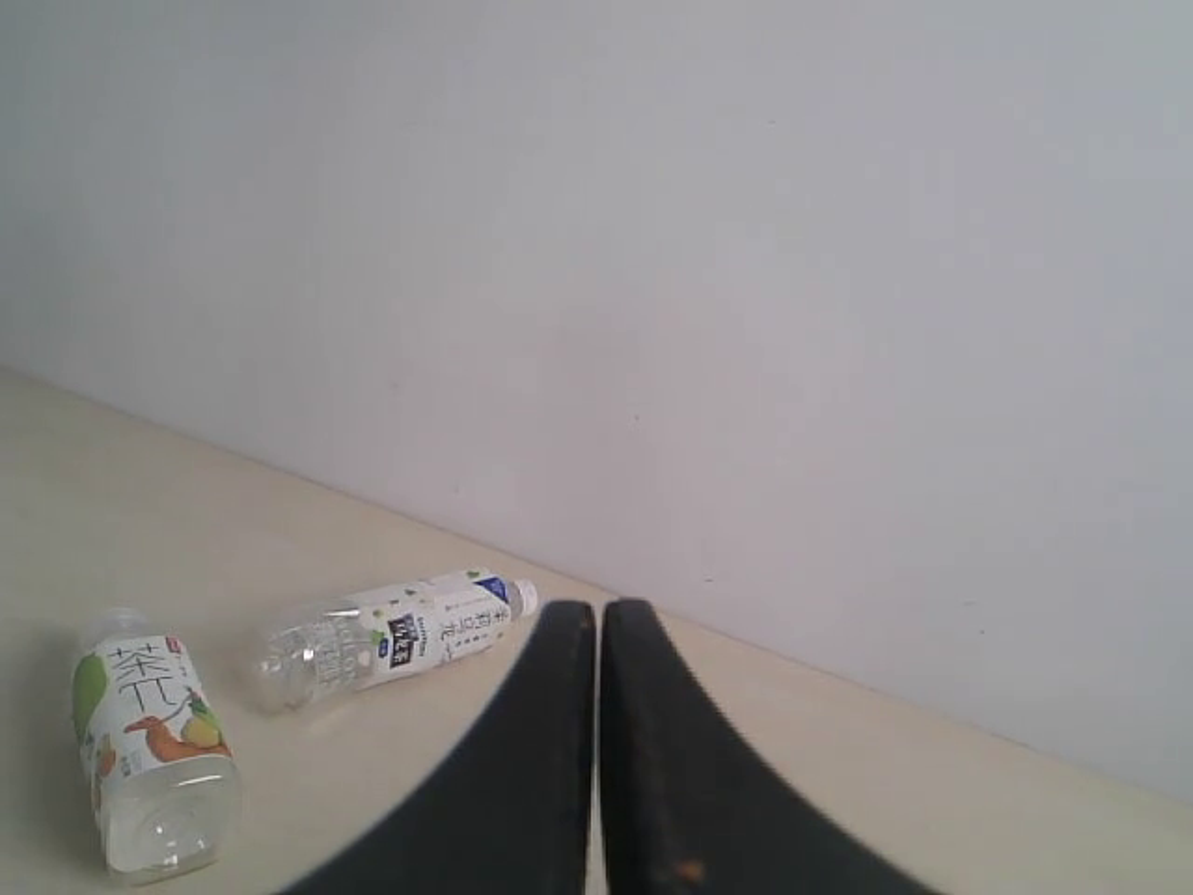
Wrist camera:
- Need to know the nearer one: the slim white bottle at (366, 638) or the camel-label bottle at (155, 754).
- The camel-label bottle.
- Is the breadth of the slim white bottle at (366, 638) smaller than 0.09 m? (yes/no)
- Yes.
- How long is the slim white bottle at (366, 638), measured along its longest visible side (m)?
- Approximately 0.218 m.
